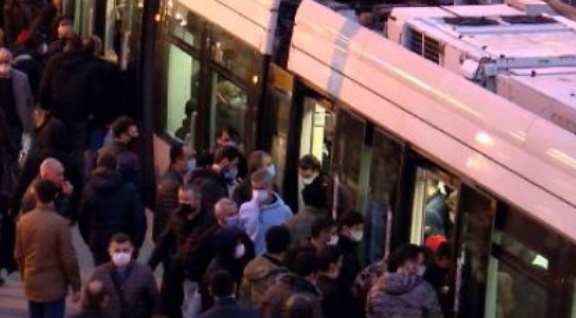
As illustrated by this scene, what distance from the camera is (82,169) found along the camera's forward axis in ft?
62.8

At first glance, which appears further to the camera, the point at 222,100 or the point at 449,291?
the point at 222,100

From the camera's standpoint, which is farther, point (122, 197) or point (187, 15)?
point (187, 15)

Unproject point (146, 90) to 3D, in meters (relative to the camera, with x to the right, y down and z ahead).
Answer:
(-1.27, -0.62, 19.77)

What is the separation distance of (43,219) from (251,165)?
1.93 metres

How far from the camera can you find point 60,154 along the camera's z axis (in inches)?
655

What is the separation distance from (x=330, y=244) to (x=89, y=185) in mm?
2234

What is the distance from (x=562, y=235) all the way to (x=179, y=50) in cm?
728

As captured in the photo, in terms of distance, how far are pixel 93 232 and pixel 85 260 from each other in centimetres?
256

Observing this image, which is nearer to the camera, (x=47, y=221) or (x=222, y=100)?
(x=47, y=221)

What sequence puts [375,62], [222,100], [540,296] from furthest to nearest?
[222,100] > [375,62] > [540,296]

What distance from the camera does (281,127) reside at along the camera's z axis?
662 inches

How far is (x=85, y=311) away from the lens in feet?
40.5

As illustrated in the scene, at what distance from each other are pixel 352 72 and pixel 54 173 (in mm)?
2221

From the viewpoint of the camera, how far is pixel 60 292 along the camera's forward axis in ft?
47.1

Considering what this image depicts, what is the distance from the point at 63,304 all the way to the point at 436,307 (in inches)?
111

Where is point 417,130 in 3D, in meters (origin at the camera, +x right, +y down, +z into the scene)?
(0.85, -0.19, 14.50)

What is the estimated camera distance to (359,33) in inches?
615

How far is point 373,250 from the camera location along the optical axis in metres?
15.2

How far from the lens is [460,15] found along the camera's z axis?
1562cm

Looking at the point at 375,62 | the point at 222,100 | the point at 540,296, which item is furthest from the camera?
the point at 222,100

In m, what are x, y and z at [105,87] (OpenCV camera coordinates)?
(-1.60, -0.63, 19.28)

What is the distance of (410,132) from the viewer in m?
14.6
